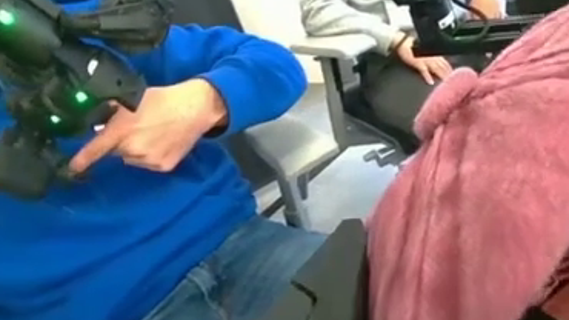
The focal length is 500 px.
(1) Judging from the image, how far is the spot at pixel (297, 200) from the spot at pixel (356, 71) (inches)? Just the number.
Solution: 23.2
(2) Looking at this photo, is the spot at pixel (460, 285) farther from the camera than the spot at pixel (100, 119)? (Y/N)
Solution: N.
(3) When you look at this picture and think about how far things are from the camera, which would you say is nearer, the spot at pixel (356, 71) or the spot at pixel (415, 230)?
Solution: spot at pixel (415, 230)
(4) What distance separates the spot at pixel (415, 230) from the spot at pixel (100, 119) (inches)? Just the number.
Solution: 19.6
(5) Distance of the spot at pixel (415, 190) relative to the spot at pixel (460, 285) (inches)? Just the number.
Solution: 0.7
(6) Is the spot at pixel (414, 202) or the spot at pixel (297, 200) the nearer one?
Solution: spot at pixel (414, 202)
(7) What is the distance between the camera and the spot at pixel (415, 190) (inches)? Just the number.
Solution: 3.2
